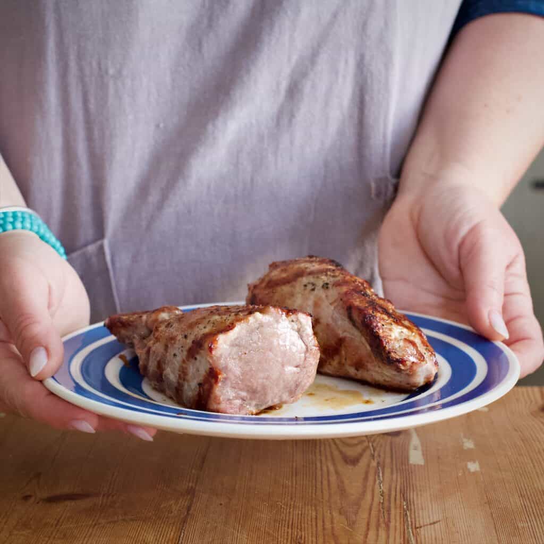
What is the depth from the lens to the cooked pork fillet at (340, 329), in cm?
58.4
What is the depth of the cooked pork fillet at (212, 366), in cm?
53.6
